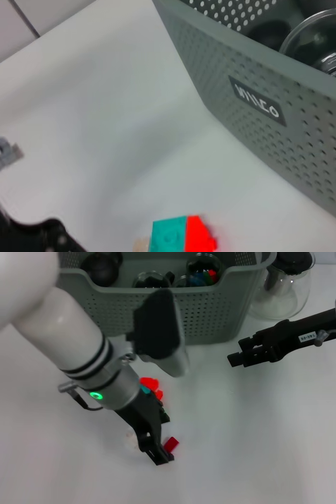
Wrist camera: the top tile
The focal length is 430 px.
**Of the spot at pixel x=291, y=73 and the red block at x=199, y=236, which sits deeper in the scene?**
the red block at x=199, y=236

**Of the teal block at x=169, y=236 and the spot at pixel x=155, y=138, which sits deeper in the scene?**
the spot at pixel x=155, y=138

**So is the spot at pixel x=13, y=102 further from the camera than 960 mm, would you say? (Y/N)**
N

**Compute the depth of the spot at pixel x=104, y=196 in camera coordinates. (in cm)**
approximately 42.3 cm

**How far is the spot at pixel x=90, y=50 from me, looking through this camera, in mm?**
approximately 630 mm

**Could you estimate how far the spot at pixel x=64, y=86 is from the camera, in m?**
approximately 0.592 m

